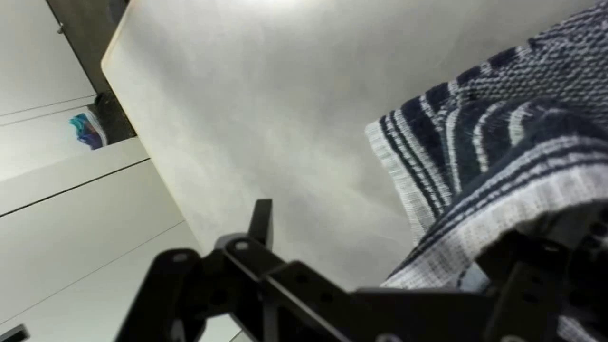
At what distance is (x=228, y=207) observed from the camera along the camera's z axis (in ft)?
1.514

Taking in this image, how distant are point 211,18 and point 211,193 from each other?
0.741 ft

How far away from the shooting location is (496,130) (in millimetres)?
192

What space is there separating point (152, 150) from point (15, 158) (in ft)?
6.641

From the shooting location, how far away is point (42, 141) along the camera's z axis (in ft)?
6.854

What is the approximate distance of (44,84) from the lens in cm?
216.1

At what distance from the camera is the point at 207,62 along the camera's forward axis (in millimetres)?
373

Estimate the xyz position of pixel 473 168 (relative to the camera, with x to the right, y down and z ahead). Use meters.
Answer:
(0.101, -0.003, 0.208)

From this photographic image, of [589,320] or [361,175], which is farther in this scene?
[361,175]

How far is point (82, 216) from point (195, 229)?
894 millimetres

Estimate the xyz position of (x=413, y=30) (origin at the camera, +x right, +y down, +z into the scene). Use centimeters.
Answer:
(7.3, -9.5, 23.2)

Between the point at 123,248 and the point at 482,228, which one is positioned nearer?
the point at 482,228

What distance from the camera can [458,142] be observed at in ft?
0.701

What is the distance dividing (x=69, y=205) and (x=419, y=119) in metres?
1.296

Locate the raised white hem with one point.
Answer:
(536,194)

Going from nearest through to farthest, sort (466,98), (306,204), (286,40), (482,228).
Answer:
1. (482,228)
2. (466,98)
3. (286,40)
4. (306,204)

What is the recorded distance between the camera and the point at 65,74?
2250 millimetres

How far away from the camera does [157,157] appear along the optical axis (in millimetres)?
525
